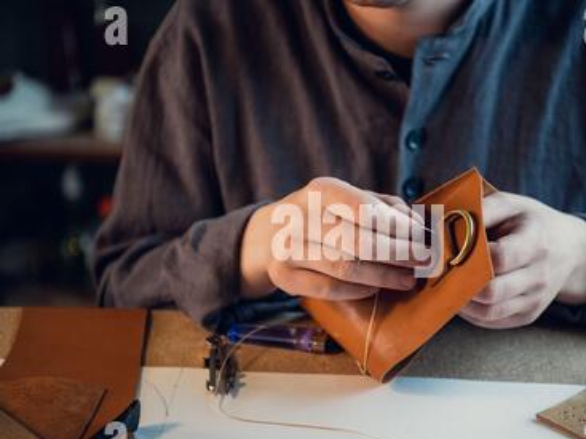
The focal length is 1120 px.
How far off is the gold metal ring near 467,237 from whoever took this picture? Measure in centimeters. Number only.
78.9
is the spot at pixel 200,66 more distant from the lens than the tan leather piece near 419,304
yes
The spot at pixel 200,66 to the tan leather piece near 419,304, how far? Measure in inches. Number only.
11.8
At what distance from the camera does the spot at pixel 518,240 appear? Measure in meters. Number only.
0.840
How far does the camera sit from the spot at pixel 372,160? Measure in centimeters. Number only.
95.8
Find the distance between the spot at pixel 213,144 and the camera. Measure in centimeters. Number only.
97.7
